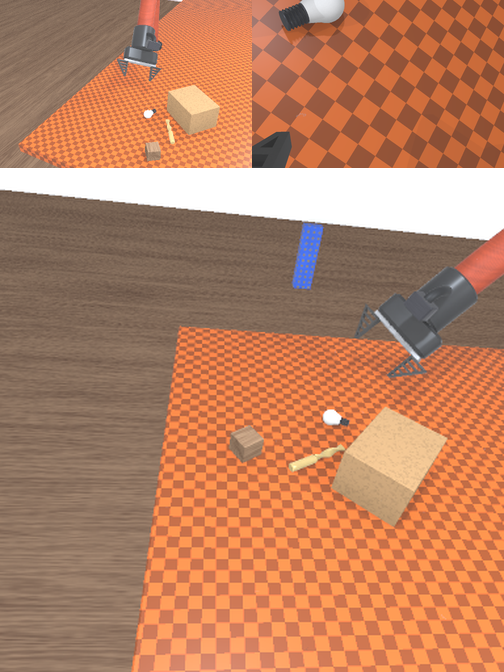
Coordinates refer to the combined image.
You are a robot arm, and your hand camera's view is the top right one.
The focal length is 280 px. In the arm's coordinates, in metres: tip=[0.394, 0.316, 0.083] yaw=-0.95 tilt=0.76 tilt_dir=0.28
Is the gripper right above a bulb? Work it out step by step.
Bulb: at (315, 8)
Spot straight below the gripper: (347, 137)
Gap right in the picture ≈ -0.028 m
Gap up in the picture ≈ 0.076 m
Picture right, in the arm's axes = (cos(yaw), sin(yaw)) = (cos(-0.95), sin(-0.95)) = (0.582, -0.813)
Picture up, in the arm's axes = (-sin(yaw), cos(yaw)) = (0.813, 0.582)
Move = gap right × picture right + gap up × picture up = -0.028 × (0.582, -0.813) + 0.076 × (0.813, 0.582) = (0.045, 0.067) m
Goal = tip + move = (0.394, 0.316) + (0.045, 0.067) = (0.439, 0.383) m
Distance to move = √(0.045² + 0.067²) = 0.081 m
Lined up (within 0.02 m)? 0.081 ≥ 0.02, so no
